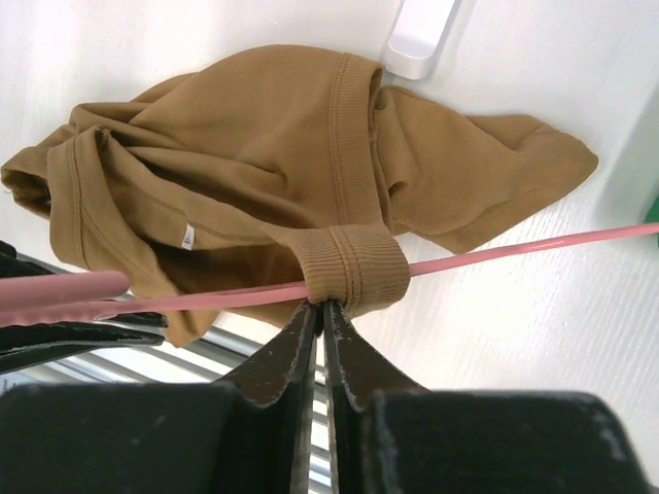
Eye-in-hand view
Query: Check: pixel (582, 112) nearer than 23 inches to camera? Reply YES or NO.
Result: YES
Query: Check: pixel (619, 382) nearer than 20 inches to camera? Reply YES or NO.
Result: YES
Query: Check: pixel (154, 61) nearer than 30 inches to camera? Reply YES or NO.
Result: YES
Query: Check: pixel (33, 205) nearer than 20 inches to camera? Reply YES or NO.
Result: YES
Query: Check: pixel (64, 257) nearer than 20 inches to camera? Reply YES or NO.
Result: YES
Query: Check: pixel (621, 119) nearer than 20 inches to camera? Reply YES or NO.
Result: YES
